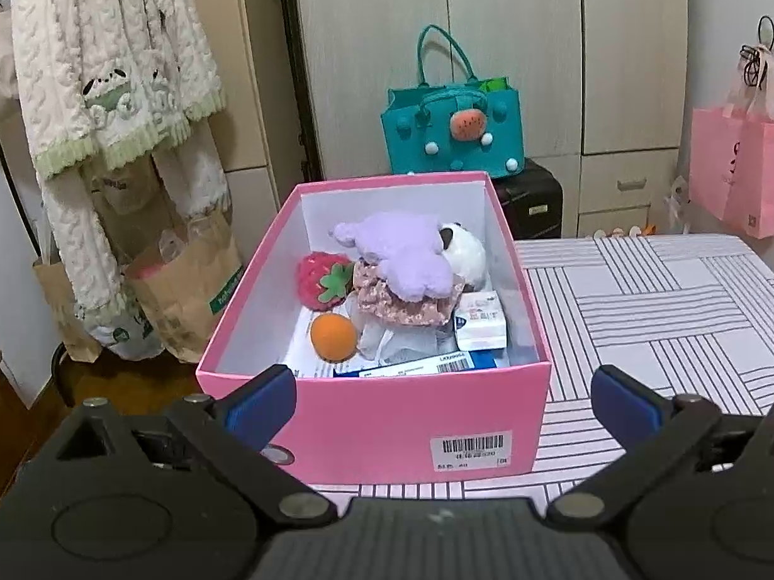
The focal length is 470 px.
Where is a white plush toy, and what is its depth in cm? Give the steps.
Position in the image: (463, 250)
Edges: (449, 223), (483, 287)
Size in the image = sqrt((483 - 449)^2 + (287 - 223)^2) = 72 px
True size: about 7.3 cm
Depth = focal length * true size / size in the image = 470 * 7.3 / 72 = 47.7 cm
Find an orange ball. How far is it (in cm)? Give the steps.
Position in the image: (333, 336)
Edges: (326, 313), (341, 361)
Size in the image = sqrt((341 - 326)^2 + (361 - 313)^2) = 50 px
True size: about 4.4 cm
Depth = focal length * true size / size in the image = 470 * 4.4 / 50 = 41.4 cm
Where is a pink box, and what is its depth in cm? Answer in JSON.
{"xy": [372, 429], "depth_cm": 25.8}
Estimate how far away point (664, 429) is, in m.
0.08
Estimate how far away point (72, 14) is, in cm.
57.2
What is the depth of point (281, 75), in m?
1.27
